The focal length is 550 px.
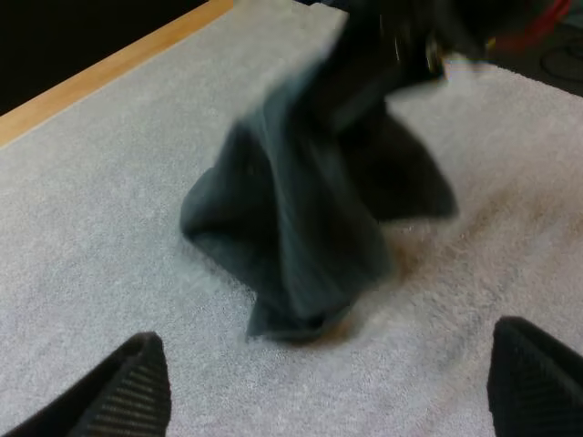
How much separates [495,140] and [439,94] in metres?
0.089

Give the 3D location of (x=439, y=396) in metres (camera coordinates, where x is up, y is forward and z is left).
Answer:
(-0.117, 0.387, -0.094)

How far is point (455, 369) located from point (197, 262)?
22.4cm

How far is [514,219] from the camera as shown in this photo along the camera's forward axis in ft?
1.600

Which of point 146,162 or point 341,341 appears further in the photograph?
point 146,162

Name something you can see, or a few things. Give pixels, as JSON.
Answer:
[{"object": "towel", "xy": [300, 228]}]

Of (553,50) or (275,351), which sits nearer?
(275,351)

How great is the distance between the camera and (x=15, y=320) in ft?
1.455

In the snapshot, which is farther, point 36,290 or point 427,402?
point 36,290

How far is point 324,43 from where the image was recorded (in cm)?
68.3

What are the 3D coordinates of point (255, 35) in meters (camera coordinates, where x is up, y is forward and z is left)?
(0.243, 0.700, 0.060)

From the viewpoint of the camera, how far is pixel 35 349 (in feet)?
1.399

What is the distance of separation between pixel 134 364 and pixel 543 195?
488 millimetres

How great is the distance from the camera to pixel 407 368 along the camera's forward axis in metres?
0.402

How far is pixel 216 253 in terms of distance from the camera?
0.440 metres

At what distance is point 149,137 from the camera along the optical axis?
1.908 feet

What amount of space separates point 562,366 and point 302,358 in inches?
13.50

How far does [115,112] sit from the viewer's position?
610mm
